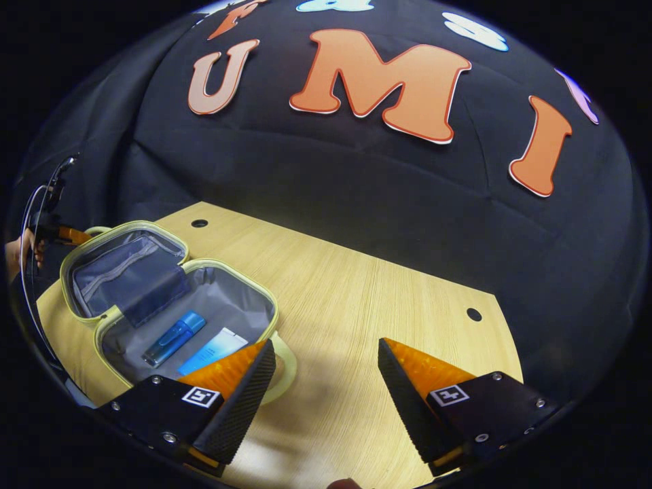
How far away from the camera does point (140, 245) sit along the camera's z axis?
37.3 cm

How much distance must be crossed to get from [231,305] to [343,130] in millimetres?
460

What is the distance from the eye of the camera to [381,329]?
0.388 meters

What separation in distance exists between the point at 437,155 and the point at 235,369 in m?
0.495

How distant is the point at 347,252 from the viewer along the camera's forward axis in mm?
614

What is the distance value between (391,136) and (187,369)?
0.584m

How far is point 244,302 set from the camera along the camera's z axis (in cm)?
35.8

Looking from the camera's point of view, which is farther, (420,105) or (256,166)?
(256,166)

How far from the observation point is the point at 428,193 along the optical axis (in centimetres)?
44.0

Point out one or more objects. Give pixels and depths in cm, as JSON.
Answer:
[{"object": "pale wooden table", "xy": [363, 299], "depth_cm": 46.0}, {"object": "light-blue tube", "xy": [213, 351], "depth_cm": 25.7}, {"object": "blue bottle", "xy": [173, 337], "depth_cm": 23.8}]

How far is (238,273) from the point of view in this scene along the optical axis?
354mm

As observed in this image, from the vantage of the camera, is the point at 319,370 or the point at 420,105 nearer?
the point at 319,370

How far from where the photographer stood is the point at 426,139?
1.203 ft

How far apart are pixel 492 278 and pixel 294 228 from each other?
0.617 meters

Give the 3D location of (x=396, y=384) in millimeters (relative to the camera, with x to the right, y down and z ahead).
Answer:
(40, 90, 96)

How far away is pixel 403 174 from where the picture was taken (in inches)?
17.10

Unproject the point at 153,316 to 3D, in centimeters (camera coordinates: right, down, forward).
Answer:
(-28.5, 13.1, 25.8)

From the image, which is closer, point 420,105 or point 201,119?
point 420,105
